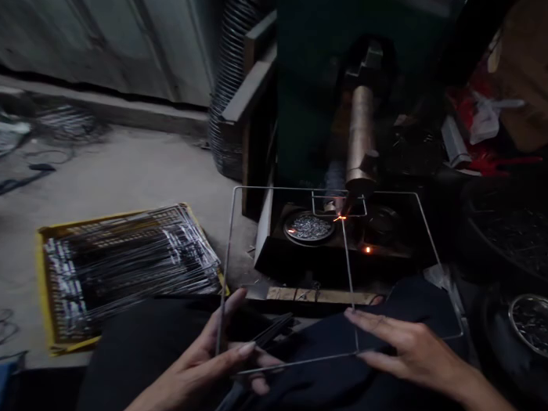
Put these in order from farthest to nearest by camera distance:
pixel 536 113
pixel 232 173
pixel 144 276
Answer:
pixel 232 173
pixel 144 276
pixel 536 113

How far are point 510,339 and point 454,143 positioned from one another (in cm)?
68.3

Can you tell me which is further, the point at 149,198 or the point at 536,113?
the point at 149,198

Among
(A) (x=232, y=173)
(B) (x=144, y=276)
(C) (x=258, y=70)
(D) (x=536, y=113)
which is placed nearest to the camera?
(C) (x=258, y=70)

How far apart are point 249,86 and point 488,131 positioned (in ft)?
1.967

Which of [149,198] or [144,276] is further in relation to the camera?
[149,198]

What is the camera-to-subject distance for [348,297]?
828 millimetres

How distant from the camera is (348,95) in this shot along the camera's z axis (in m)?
0.458

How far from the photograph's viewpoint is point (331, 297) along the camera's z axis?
0.842 metres

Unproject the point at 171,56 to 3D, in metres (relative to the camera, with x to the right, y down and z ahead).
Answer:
(-0.382, -0.805, 1.263)

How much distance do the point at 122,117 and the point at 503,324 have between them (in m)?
1.906

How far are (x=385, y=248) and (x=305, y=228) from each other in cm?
30.4

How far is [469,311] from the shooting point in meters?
0.513

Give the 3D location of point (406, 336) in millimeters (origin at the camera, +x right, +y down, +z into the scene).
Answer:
(141, 194, 231)

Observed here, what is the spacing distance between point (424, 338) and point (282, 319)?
0.366 metres

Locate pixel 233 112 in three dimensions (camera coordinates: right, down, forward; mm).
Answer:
(-50, -175, 405)

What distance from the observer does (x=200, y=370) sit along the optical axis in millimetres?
277

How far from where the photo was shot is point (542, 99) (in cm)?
63.4

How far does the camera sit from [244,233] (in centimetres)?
115.7

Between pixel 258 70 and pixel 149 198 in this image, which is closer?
pixel 258 70

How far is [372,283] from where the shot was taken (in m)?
0.978

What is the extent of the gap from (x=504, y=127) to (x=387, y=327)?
1.003 metres

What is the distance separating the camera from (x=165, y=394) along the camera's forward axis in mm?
269
